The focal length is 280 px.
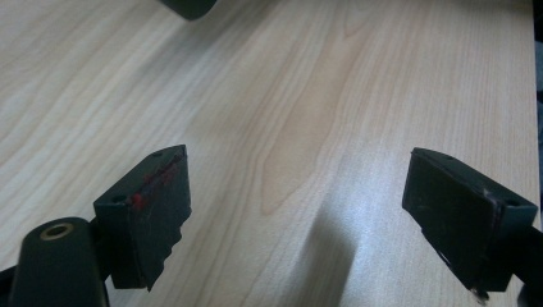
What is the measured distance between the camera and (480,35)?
0.199 m

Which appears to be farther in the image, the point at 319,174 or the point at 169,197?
the point at 319,174

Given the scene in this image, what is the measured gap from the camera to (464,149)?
0.151 m

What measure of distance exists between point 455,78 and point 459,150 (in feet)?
0.179

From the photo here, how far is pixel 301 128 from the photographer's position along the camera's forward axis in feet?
0.468

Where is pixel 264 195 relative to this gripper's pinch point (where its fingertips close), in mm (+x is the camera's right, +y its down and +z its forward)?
(-13, 12, 11)

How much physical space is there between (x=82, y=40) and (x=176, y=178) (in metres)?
0.126

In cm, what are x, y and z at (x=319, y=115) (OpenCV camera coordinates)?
(2.6, -2.0, 14.8)

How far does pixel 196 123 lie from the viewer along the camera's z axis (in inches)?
5.34

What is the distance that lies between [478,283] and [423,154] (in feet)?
0.125

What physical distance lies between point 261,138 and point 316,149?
0.091 feet

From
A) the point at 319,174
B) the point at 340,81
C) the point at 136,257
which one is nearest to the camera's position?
the point at 136,257

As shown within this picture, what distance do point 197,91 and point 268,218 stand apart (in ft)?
0.246

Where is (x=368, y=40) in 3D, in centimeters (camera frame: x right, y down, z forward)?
(6.4, -7.4, 18.0)

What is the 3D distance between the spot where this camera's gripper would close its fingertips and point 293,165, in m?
0.020

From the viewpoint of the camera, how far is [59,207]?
0.361 feet

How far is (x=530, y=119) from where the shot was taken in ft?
0.550

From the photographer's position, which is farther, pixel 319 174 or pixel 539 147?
pixel 539 147

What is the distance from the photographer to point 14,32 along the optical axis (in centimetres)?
14.6

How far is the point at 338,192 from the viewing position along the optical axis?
12.9 cm

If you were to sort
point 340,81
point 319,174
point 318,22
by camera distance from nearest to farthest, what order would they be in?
point 319,174
point 340,81
point 318,22

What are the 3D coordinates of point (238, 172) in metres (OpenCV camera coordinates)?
(-0.014, 0.009, 0.127)

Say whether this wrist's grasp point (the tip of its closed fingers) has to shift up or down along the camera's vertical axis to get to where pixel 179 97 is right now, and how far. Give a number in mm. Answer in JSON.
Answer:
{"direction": "up", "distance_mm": 35}

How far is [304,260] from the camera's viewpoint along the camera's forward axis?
113 millimetres

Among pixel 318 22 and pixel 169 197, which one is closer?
pixel 169 197

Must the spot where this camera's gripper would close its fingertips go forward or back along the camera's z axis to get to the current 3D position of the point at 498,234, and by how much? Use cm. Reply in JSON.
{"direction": "back", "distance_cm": 4.9}

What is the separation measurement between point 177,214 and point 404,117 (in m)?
0.134
